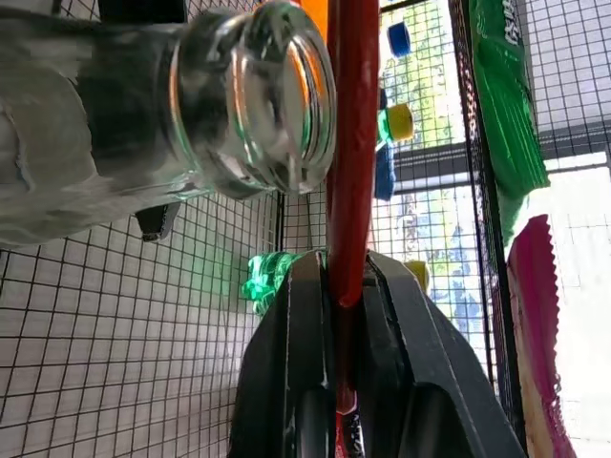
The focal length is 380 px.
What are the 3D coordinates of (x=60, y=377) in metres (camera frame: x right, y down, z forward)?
(-0.144, 0.090, 0.224)

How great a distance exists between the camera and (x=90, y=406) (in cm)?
23.7

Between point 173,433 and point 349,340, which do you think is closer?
point 349,340

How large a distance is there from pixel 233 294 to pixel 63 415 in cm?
21.6

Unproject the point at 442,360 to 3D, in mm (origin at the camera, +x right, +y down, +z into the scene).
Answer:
(23, 21, 60)

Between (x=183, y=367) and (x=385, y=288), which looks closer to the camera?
(x=385, y=288)

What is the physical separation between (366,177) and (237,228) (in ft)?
1.30

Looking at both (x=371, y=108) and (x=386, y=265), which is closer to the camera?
(x=371, y=108)

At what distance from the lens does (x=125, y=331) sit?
27.2cm

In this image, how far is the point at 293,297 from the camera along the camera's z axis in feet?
0.23

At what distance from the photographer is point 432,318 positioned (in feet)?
0.22

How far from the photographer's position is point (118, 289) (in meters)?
0.27

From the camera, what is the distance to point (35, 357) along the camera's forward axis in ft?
0.69

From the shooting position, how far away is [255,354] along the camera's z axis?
63 mm

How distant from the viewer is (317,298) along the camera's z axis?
0.07m

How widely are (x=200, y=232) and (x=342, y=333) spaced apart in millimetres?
322

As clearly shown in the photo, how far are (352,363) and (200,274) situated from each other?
315mm
